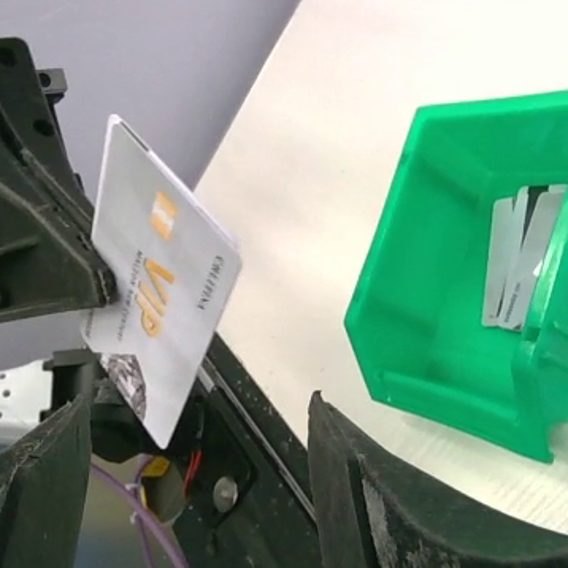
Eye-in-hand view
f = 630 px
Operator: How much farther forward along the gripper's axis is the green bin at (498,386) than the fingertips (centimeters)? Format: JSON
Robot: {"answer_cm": 13.4}
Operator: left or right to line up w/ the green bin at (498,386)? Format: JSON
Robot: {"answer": "right"}
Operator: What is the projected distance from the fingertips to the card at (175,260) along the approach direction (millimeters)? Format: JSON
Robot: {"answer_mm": 31}
